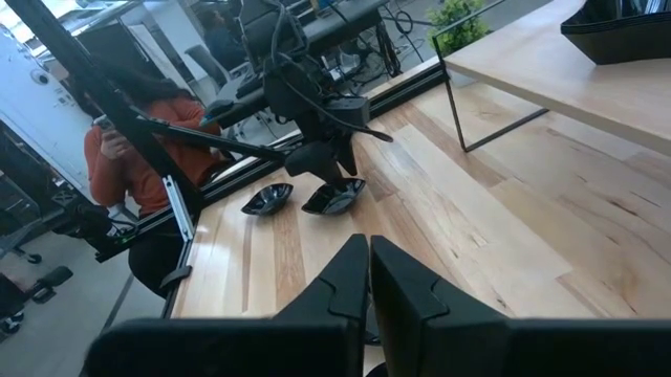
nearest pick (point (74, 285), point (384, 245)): point (384, 245)
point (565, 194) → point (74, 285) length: 127.2 inches
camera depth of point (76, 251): 124.3 inches
